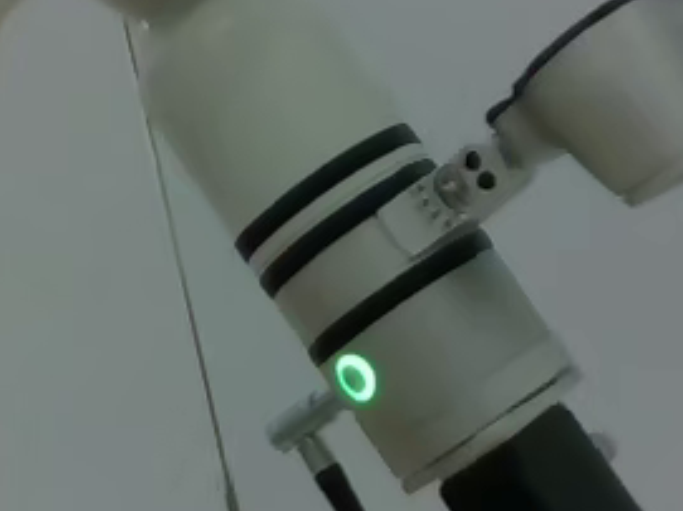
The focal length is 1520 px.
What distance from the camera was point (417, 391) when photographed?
1.388 ft

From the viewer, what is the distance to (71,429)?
0.795m

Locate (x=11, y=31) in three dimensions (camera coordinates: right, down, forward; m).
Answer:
(-0.172, -0.116, 0.798)

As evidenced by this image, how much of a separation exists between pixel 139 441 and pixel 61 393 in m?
0.049

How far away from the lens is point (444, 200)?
431 mm

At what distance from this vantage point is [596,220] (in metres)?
0.846

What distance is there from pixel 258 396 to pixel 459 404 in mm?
401

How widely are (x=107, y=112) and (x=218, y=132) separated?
0.377m

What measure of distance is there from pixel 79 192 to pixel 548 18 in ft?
0.883

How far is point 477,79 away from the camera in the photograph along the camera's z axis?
838 mm

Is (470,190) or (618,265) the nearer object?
(470,190)

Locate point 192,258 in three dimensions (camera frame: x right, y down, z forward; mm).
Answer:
(-79, 1, 809)

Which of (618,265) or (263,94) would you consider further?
(618,265)

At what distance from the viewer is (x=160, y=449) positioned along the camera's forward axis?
0.803 metres

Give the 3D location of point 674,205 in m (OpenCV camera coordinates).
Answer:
(0.181, -0.027, 0.854)

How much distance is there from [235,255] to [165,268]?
0.038 meters

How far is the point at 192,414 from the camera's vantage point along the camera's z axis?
807 millimetres

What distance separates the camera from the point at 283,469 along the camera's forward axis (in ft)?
2.669

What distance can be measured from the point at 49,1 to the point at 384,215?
1.400 feet

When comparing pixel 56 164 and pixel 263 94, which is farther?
pixel 56 164

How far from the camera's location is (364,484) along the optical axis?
0.821m
